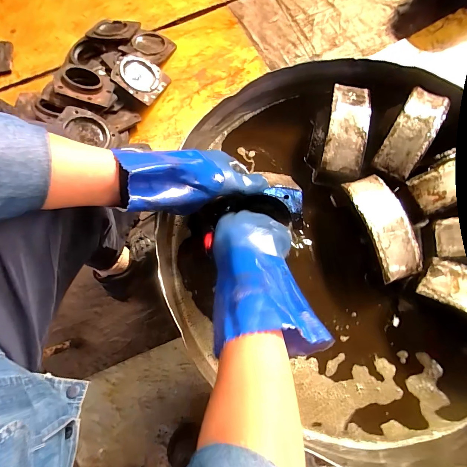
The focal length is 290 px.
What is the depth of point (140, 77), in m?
1.02
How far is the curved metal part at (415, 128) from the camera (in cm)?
48.0
